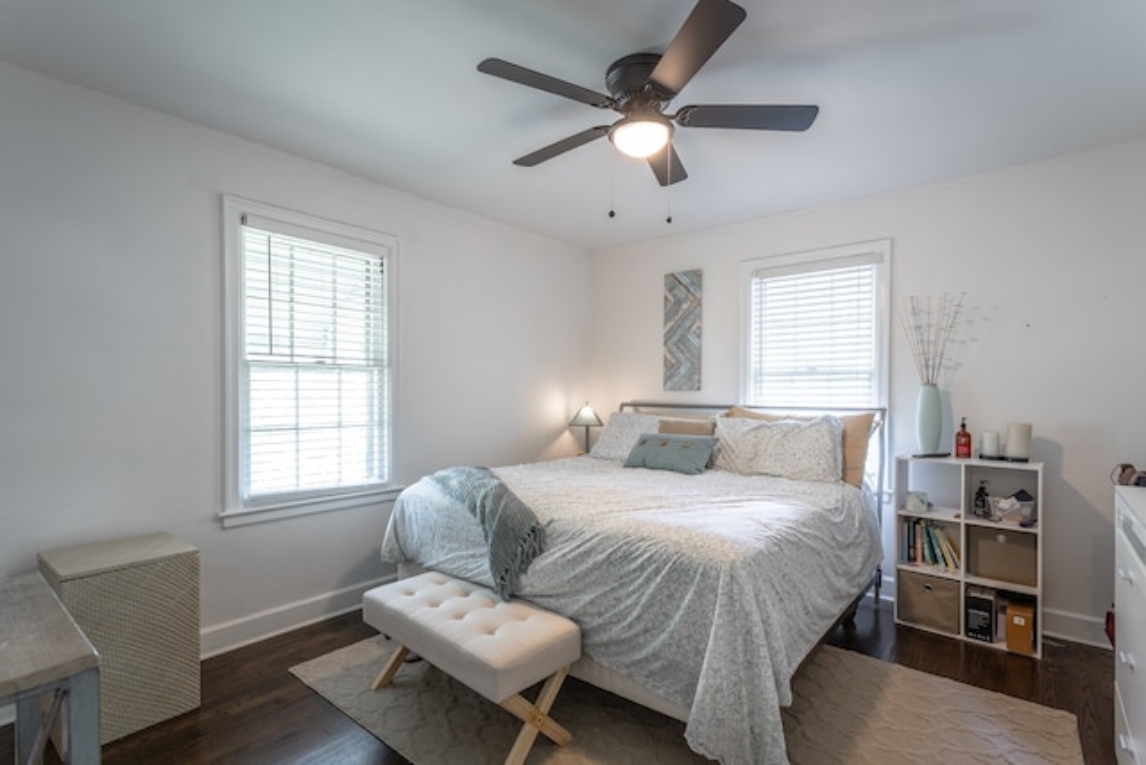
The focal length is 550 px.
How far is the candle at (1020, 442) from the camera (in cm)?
290.0
